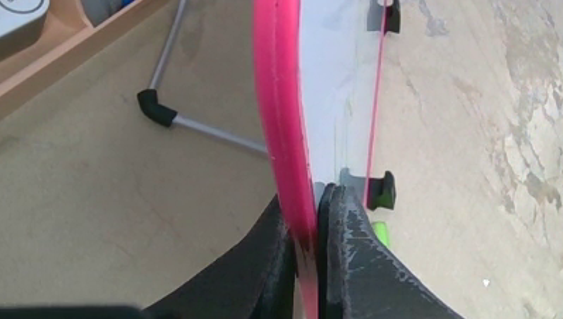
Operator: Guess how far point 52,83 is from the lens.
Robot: 33.6 cm
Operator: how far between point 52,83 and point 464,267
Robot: 30.7 cm
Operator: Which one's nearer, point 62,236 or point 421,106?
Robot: point 62,236
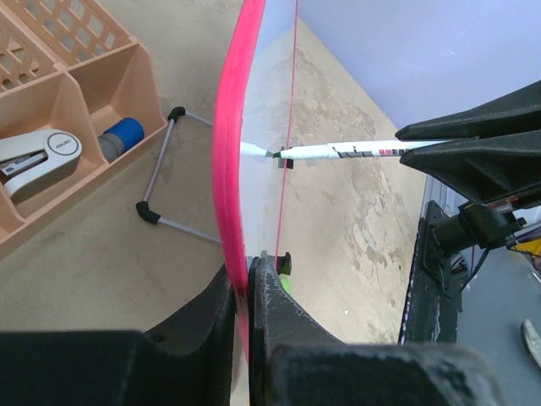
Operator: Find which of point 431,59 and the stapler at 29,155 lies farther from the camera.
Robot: point 431,59
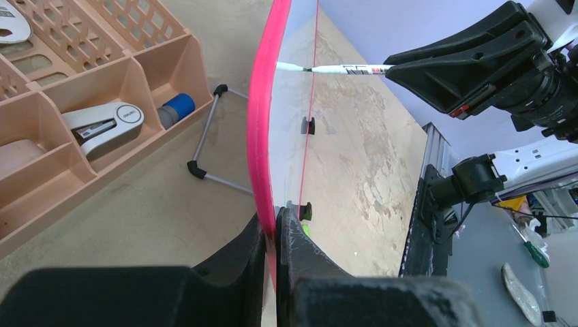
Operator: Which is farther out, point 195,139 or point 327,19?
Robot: point 327,19
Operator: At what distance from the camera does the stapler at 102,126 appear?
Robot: 25.9 cm
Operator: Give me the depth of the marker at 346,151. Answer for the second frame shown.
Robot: 22.4 cm
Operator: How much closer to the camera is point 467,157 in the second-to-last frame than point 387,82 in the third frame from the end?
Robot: 25.6 cm
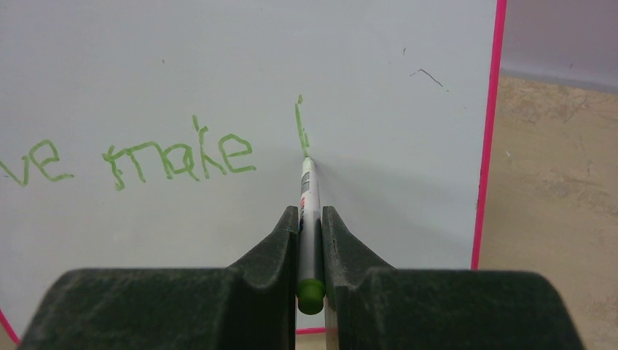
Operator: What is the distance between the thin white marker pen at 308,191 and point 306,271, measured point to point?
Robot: 7.2 cm
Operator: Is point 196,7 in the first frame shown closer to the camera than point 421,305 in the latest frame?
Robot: no
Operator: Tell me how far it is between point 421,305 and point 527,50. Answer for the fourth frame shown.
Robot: 57.1 cm
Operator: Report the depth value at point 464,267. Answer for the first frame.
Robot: 45.0 cm
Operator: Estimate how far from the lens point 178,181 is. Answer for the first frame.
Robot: 35.6 cm
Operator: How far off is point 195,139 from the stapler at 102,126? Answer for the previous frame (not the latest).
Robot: 12.1 cm
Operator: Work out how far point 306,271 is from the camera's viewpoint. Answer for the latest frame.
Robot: 9.8 cm
